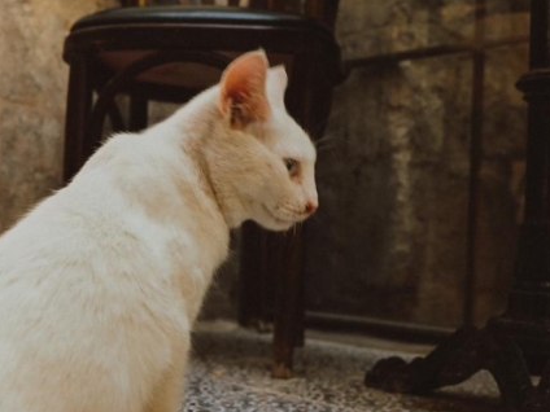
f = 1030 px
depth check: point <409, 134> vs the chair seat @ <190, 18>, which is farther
point <409, 134>

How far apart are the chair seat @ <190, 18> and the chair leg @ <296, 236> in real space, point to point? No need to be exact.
0.3 m

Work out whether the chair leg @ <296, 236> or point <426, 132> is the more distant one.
point <426, 132>

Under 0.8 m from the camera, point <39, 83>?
nope

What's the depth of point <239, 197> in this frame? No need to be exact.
1.1 m

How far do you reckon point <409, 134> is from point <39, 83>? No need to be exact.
0.8 m

